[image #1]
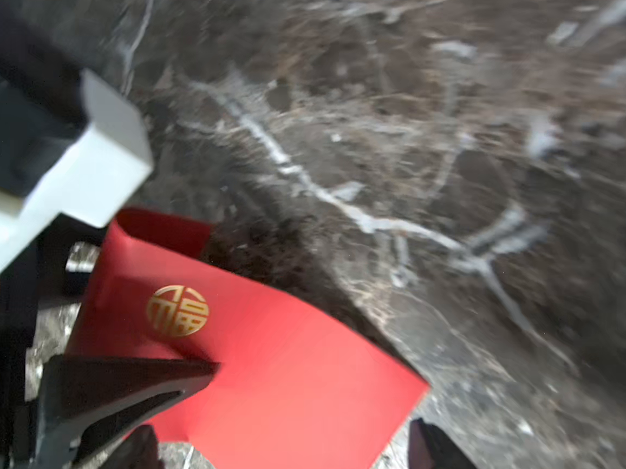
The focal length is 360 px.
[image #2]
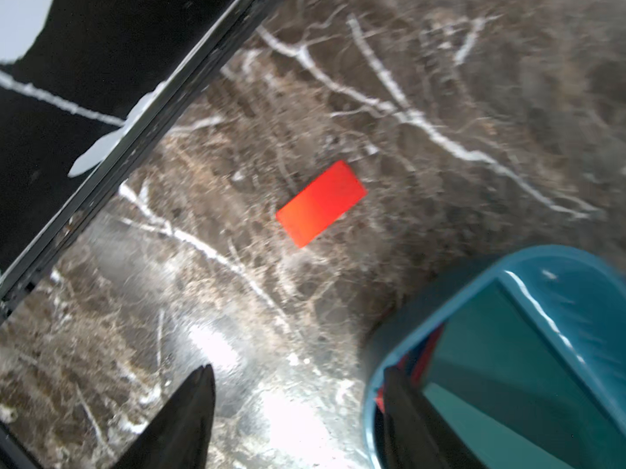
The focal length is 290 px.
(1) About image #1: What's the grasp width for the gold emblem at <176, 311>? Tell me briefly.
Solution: Around 1.0 inches, I'd say.
